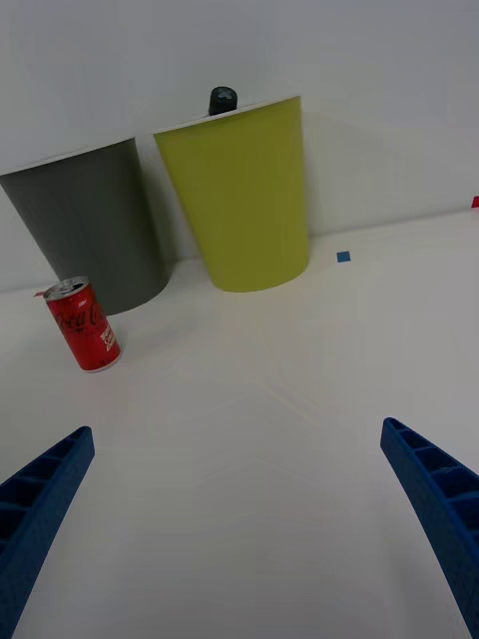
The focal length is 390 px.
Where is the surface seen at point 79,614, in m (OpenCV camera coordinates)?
(-0.098, 0.181, 0.239)

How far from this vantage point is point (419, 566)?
0.720 feet

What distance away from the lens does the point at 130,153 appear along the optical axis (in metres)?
0.540

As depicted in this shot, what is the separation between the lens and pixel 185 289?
0.625m

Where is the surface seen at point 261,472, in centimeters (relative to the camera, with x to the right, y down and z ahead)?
(1.8, 11.6, 29.7)

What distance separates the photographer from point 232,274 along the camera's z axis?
0.554 m

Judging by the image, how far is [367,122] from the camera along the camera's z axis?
0.582 metres

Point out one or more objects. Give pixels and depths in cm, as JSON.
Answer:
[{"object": "light green bin", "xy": [240, 194], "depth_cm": 47.9}, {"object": "gray bin", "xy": [90, 226], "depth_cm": 52.6}, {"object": "red can", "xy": [83, 323], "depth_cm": 43.6}]

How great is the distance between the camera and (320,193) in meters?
0.648

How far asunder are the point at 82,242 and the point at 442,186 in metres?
0.560

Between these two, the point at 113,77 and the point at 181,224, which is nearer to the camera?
the point at 113,77

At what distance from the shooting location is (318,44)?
53.4cm

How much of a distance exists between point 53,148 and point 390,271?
0.561 metres

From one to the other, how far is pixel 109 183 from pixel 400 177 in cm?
44.6

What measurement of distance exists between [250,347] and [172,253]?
35.9 cm

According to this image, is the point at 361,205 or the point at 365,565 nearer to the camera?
the point at 365,565

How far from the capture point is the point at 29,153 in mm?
640

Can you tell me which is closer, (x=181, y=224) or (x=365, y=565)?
(x=365, y=565)
